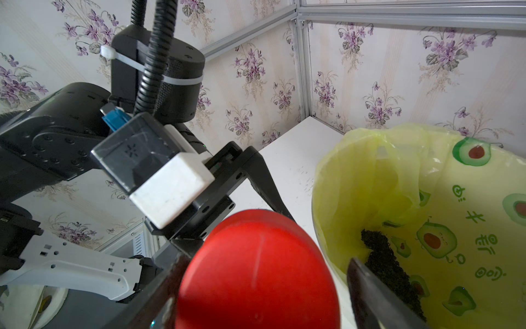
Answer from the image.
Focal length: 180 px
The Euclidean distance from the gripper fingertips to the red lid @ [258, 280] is 0.9 inches.
